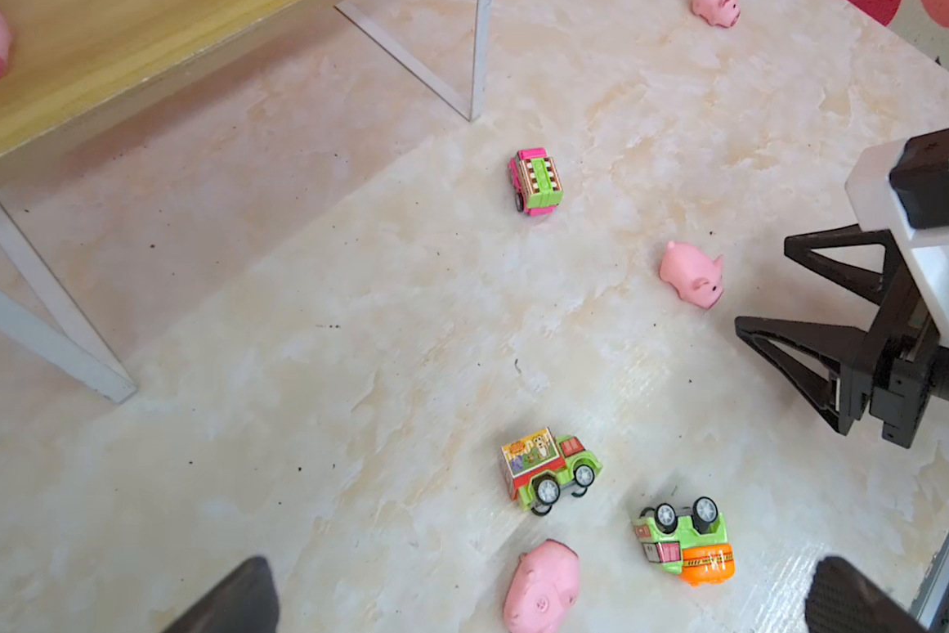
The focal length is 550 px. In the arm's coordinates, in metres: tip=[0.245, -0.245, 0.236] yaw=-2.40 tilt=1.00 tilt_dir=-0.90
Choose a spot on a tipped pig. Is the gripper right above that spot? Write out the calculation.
Tipped pig: pixel (542, 596)
Where the gripper would land: (498, 604)
Gap right in the picture ≈ 0.021 m
Gap up in the picture ≈ 0.002 m
Picture right, in the arm's axes = (cos(yaw), sin(yaw)) = (cos(-2.40), sin(-2.40)) = (-0.737, -0.675)
Picture up, in the arm's axes = (-sin(yaw), cos(yaw)) = (0.675, -0.737)
Move = gap right * picture right + gap up * picture up = 0.021 * (-0.737, -0.675) + 0.002 * (0.675, -0.737) = (-0.014, -0.016) m
Goal = tip + move = (0.245, -0.245) + (-0.014, -0.016) = (0.231, -0.261) m
Distance to move = sqrt((-0.014)^2 + (-0.016)^2) = 0.021 m
Lined up (within 0.02 m)? 0.021 >= 0.02, so no
